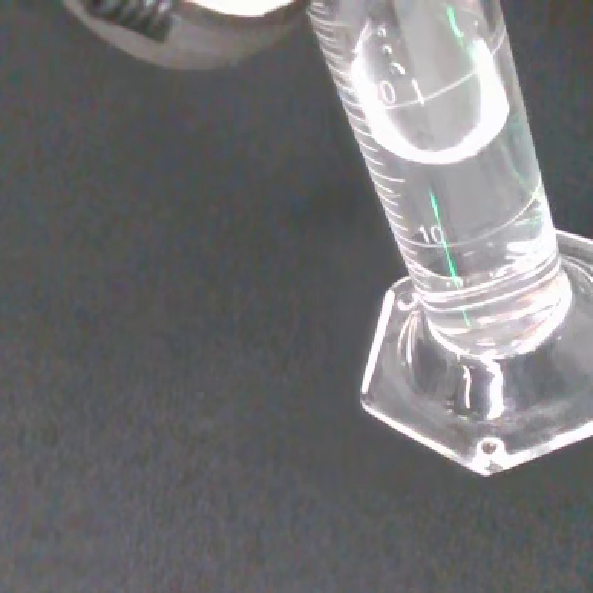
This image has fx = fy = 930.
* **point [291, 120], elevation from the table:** 0.0 centimeters
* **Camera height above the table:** 26.8 centimeters
